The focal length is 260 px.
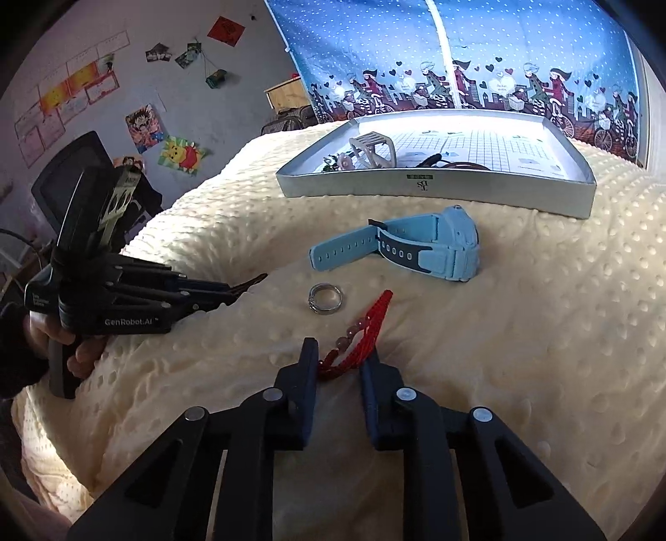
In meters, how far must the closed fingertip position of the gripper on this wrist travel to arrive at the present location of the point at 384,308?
0.035

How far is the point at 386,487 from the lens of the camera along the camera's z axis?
2.75 inches

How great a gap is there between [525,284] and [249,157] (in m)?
0.685

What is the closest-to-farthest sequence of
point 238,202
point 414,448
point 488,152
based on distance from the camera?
point 414,448, point 488,152, point 238,202

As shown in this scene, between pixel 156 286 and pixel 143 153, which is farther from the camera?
pixel 143 153

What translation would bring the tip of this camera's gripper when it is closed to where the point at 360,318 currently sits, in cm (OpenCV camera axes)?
(1.3, -1.6, 1.3)

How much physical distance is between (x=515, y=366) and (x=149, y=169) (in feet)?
7.513

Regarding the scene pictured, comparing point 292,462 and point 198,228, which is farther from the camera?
point 198,228

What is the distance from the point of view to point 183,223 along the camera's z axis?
305mm

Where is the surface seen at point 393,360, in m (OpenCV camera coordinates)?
(0.027, 0.036, 0.110)

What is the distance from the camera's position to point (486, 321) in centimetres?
11.4

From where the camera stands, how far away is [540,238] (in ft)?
0.479

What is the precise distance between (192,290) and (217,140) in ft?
7.519

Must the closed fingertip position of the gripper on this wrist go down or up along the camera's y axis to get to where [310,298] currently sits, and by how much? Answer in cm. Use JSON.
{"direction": "up", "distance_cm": 2.6}

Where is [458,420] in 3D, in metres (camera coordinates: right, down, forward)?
(0.040, 0.045, 0.066)

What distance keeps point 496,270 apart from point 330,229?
14.0cm

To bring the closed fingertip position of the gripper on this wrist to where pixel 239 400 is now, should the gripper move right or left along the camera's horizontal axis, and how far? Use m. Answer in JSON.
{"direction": "left", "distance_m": 0.047}

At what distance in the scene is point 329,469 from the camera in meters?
0.079

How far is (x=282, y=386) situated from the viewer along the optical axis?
8.1 centimetres

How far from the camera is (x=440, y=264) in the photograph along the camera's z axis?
14.6 cm

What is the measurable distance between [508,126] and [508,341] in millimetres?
373

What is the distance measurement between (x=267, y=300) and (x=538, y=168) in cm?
30.7

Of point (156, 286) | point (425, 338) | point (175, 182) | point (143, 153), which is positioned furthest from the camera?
point (175, 182)

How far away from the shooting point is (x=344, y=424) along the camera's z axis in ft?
0.302

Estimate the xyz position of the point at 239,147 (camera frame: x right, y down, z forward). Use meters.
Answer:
(-0.883, -1.239, 2.024)

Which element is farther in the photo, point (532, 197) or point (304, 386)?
point (532, 197)

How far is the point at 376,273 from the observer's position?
0.168 m
